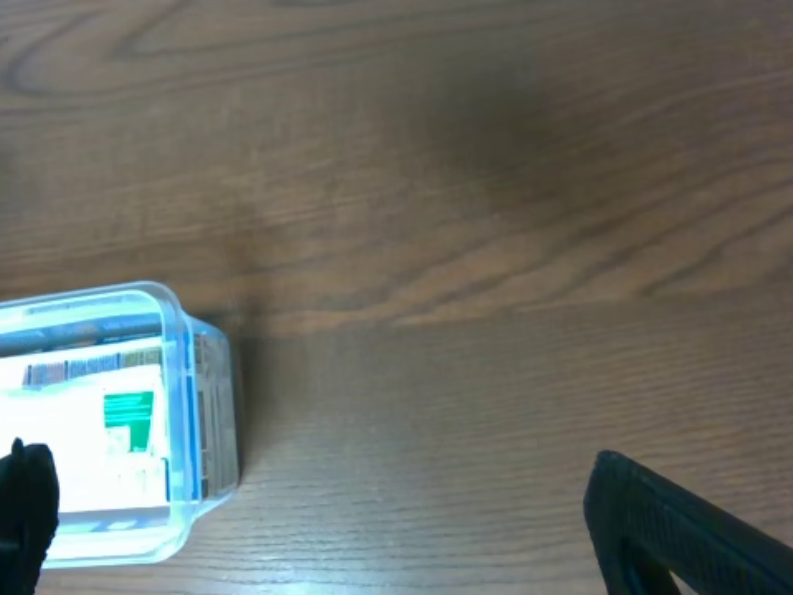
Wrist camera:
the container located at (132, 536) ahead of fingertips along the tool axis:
0.132 m
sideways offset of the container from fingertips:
0.101 m to the left
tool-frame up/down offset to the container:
0.163 m down
